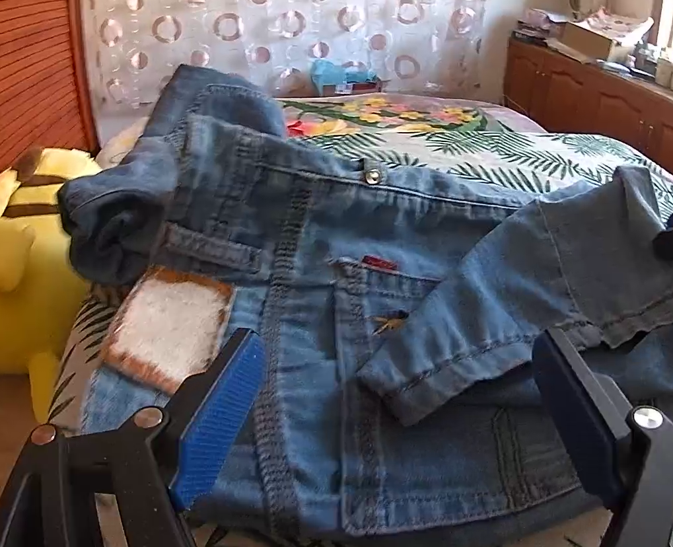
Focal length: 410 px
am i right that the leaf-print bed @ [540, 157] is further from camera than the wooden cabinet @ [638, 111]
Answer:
No
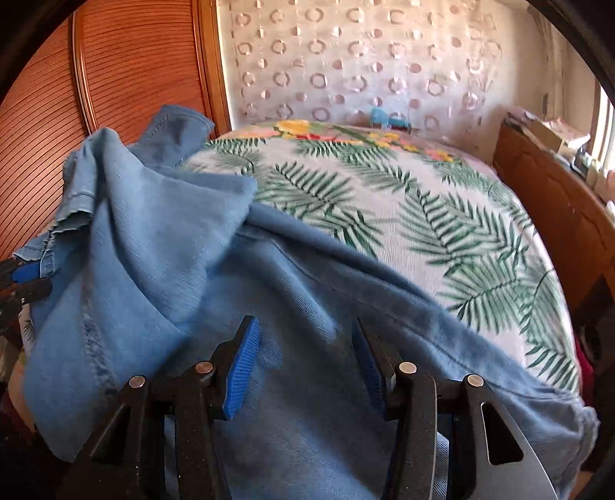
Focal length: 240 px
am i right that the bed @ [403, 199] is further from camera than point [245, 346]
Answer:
Yes
